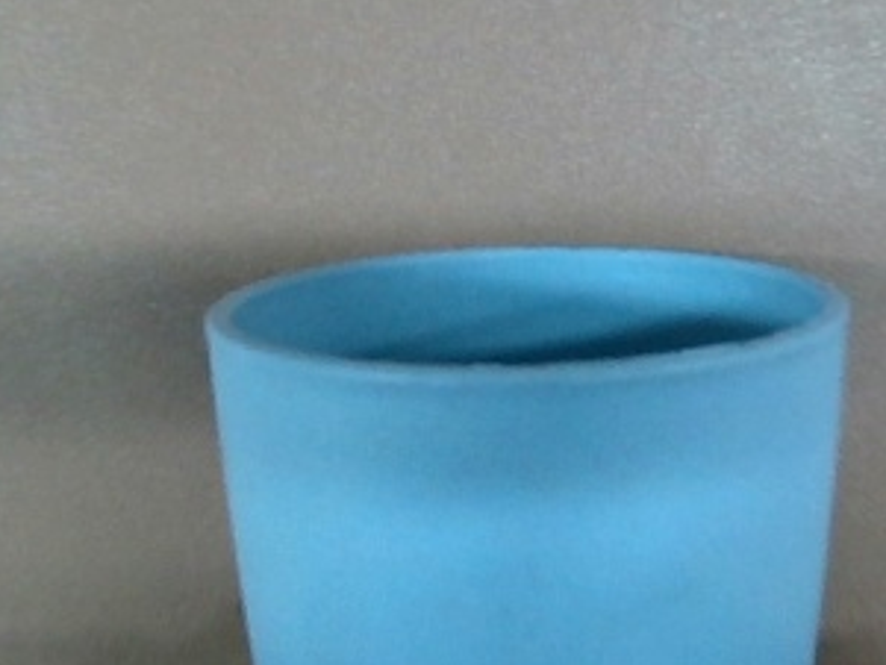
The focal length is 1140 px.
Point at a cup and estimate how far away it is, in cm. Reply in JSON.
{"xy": [531, 478], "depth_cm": 11.8}
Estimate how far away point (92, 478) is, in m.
0.180
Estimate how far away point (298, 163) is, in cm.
17.3
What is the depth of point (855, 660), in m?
0.177
